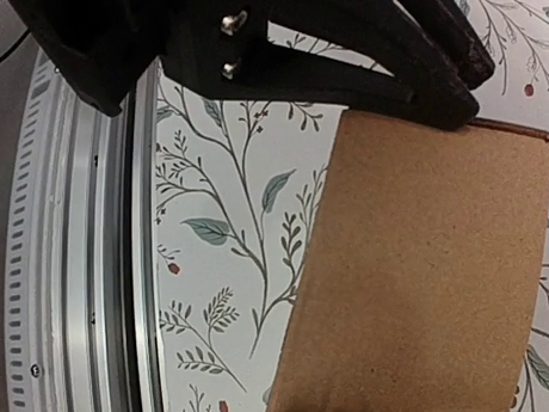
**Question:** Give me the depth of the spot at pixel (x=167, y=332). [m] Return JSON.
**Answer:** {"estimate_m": 0.229}

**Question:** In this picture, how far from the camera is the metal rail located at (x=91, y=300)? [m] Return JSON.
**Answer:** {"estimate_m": 0.263}

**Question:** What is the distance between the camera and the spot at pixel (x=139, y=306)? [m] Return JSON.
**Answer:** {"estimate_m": 0.263}

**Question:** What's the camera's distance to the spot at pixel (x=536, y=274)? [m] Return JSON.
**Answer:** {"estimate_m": 0.083}

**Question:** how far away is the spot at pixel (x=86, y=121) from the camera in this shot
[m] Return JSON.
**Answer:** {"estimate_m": 0.309}

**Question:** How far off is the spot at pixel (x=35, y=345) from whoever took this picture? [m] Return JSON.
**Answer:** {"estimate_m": 0.266}

